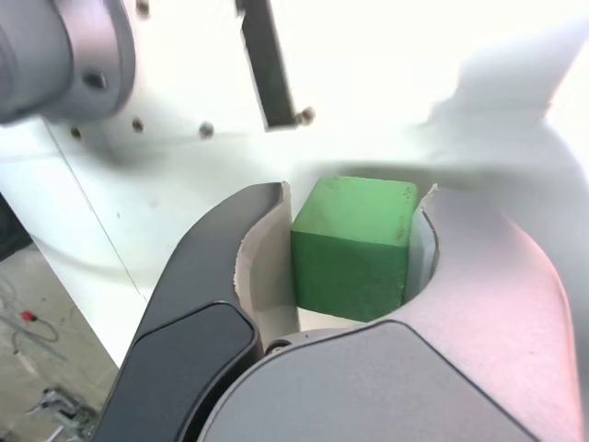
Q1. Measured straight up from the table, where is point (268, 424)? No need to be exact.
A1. It's 156mm up.

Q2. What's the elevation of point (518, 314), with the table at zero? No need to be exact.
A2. It's 127mm up.

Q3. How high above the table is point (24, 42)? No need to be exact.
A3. Its height is 47mm.

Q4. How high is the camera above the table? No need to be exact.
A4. It's 180mm up.

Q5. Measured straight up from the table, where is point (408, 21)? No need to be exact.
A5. Its height is 0mm.

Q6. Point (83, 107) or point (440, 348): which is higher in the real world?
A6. Point (440, 348) is higher.

